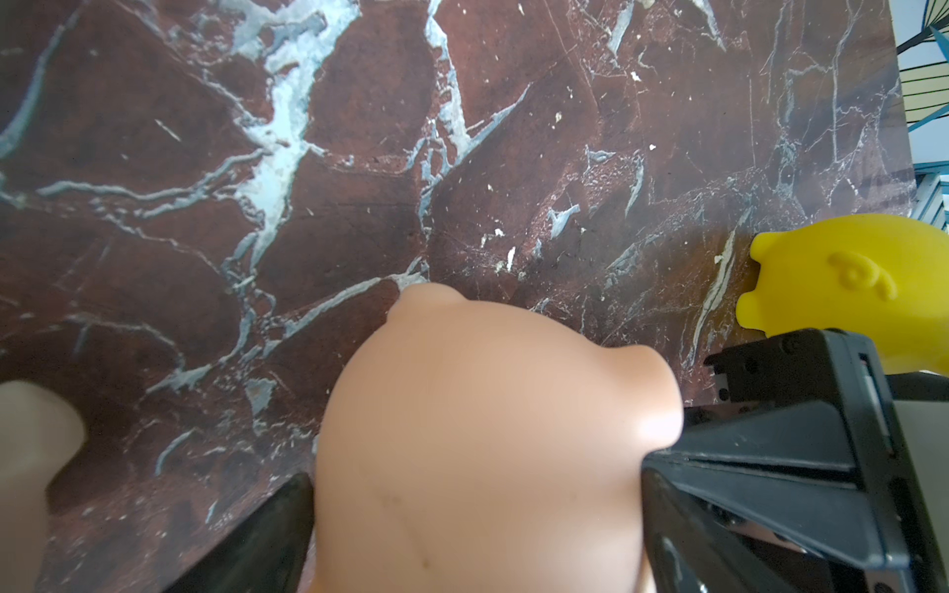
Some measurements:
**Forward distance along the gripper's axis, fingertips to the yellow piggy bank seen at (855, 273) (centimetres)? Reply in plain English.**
For the fingertips to be even with the yellow piggy bank seen at (855, 273), the arm must advance 11.6 centimetres.

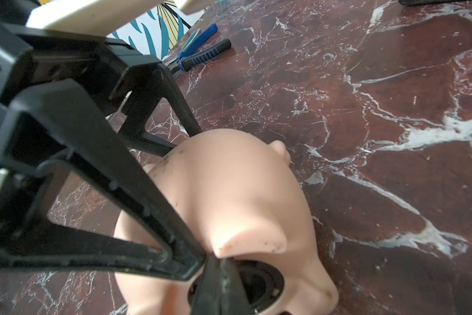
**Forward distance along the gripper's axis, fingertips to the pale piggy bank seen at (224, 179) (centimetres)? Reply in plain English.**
For the fingertips to be even with the pale piggy bank seen at (224, 179), the arm must advance 2.5 centimetres.

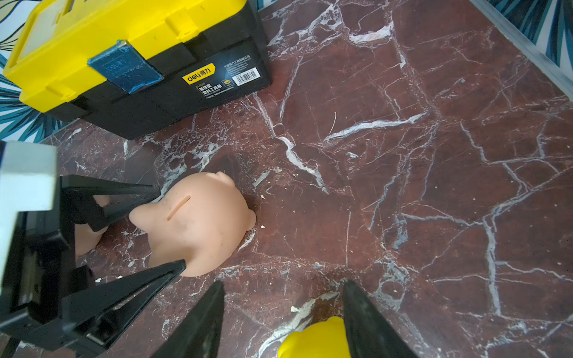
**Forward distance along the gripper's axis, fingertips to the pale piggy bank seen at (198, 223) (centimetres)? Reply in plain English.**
For the fingertips to be even with the pale piggy bank seen at (198, 223), the arm must advance 10.1 centimetres.

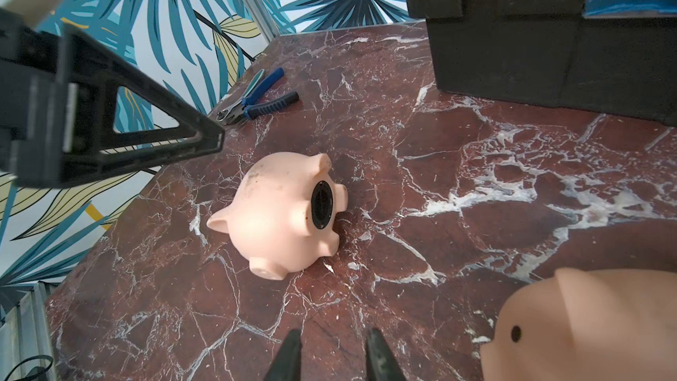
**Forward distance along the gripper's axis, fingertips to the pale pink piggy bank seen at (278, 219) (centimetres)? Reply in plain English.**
For the fingertips to be even with the pale pink piggy bank seen at (278, 219), the arm must advance 12.8 centimetres.

